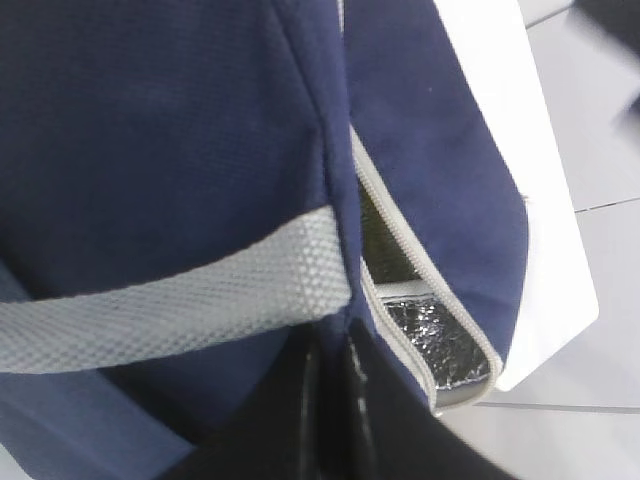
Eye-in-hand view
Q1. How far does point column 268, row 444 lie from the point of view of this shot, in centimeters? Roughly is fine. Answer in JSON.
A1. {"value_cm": 7}

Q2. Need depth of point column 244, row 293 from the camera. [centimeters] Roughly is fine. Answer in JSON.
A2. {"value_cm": 10}

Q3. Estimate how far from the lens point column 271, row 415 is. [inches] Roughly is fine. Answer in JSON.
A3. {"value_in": 3}

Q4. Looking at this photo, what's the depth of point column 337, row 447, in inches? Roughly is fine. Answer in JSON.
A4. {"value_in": 4}

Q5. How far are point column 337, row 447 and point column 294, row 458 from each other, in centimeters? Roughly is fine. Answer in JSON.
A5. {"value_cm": 3}

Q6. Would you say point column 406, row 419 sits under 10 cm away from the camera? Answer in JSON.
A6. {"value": true}

